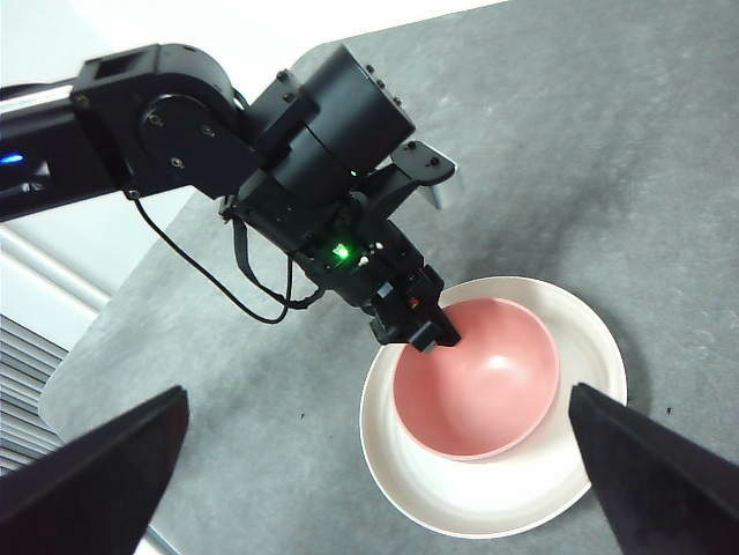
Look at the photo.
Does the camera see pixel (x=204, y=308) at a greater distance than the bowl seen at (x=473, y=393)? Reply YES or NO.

YES

